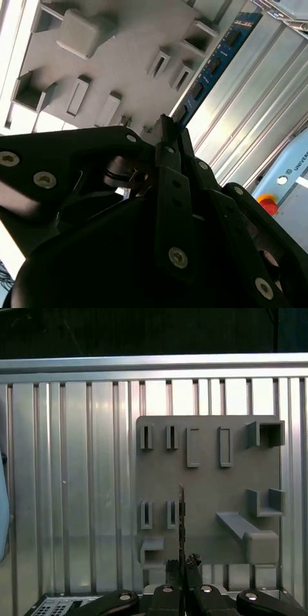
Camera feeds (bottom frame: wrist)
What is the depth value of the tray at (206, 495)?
366 millimeters.
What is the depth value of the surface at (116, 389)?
382 millimeters.
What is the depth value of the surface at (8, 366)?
384 millimeters.
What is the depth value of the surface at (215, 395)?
373 millimeters.
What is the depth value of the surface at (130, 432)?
377 millimeters.
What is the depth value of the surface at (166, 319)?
1169 millimeters.
